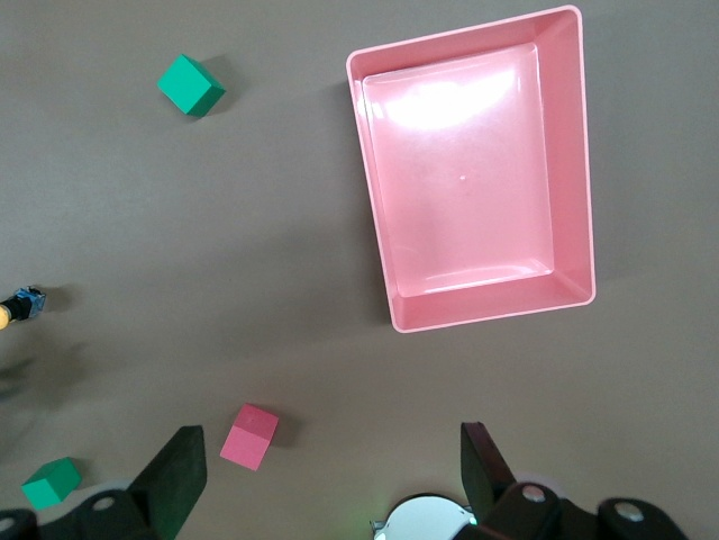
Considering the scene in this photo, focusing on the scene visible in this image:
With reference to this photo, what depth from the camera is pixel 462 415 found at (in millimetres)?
672

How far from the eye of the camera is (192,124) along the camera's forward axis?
22.56 inches

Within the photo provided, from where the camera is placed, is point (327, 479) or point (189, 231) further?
point (327, 479)

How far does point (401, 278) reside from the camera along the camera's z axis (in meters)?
0.619

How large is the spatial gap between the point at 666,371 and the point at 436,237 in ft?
1.311

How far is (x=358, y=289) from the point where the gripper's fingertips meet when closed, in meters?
0.462

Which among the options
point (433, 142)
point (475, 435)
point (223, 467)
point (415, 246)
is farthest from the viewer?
point (223, 467)

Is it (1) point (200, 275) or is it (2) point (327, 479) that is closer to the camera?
(1) point (200, 275)

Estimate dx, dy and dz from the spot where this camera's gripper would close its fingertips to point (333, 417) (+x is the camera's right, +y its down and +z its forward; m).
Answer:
(-0.035, 0.170, 0.521)

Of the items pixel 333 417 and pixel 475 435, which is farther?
pixel 333 417

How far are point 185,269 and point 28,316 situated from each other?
22.5 centimetres

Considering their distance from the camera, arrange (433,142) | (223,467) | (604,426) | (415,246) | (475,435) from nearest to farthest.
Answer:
(475,435)
(433,142)
(415,246)
(604,426)
(223,467)

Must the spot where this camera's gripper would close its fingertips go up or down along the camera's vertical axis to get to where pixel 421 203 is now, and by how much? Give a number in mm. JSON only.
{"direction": "up", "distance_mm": 152}

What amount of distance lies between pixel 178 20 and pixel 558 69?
0.464 metres

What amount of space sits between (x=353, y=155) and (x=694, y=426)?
0.655 metres

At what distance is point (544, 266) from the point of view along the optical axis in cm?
60.1

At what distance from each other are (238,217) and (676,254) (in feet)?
1.981

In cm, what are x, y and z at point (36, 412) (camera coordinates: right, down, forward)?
(-53.6, 23.1, 70.9)

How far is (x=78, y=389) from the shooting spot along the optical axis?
69.3 centimetres

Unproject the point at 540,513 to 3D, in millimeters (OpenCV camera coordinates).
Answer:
(40, 54, 96)

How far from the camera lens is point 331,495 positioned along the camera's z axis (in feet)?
2.381

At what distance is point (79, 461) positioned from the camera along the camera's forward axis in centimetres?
73.2

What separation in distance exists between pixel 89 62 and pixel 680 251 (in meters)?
0.824

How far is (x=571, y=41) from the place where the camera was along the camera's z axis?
0.452 metres

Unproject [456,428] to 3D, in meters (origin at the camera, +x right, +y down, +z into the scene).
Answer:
(0.148, 0.245, 0.679)

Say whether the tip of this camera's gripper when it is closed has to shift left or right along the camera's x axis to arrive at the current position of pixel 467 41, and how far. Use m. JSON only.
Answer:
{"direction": "right", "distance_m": 0.127}

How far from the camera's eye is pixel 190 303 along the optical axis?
25.31 inches
